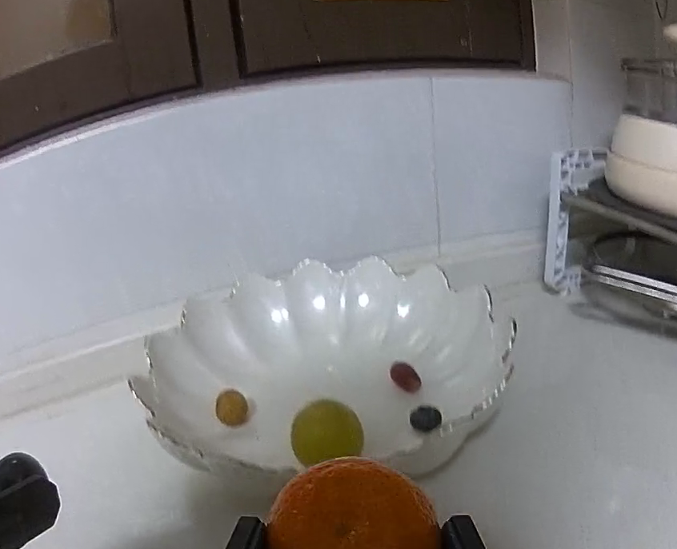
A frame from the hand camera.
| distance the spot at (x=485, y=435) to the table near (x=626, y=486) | 11.2 cm |
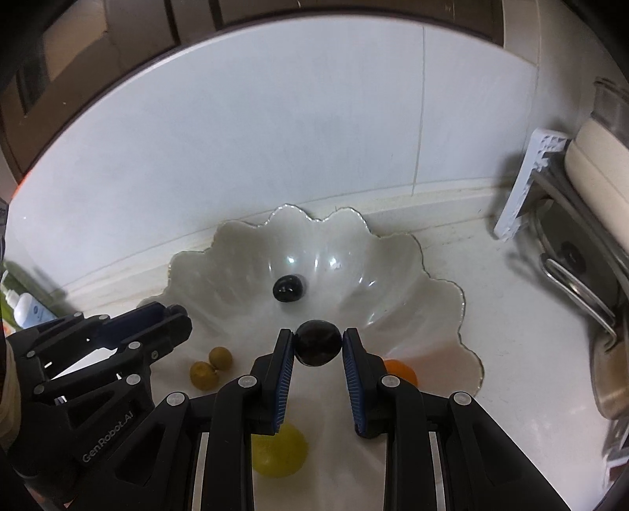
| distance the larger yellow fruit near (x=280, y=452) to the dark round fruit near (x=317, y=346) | 8.9 cm |
